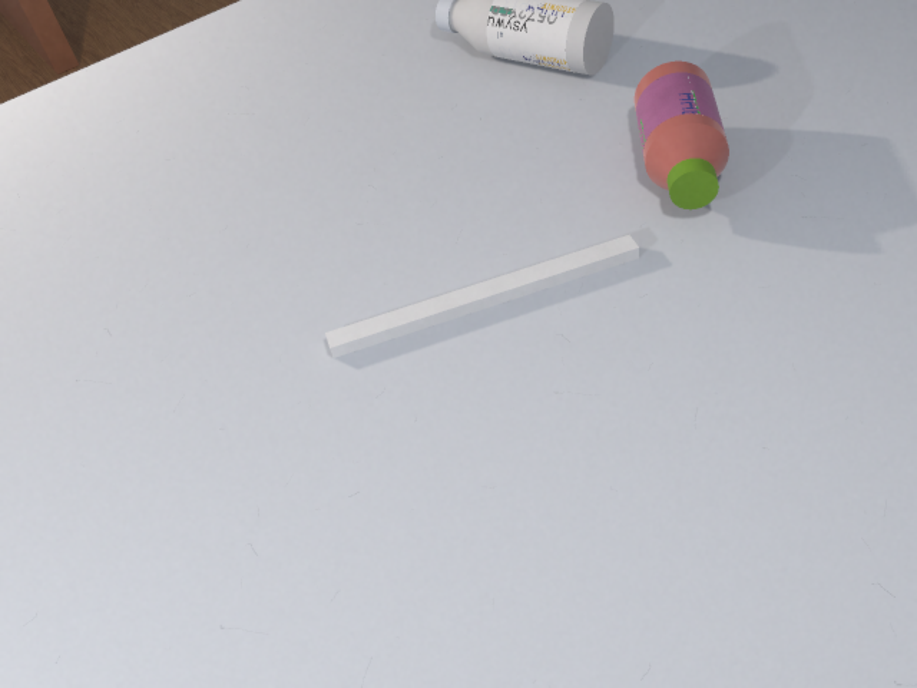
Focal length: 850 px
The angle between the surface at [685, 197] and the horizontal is 90°.
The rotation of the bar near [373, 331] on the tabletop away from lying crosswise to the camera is 18°.
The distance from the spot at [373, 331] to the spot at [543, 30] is 30.6 centimetres.
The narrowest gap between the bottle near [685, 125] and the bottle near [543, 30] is 7.3 centimetres.
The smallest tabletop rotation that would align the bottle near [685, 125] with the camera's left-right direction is 87°.
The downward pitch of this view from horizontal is 47°.
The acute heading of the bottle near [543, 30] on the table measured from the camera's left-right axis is 33°.
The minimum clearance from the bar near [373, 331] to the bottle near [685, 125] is 3.4 centimetres.
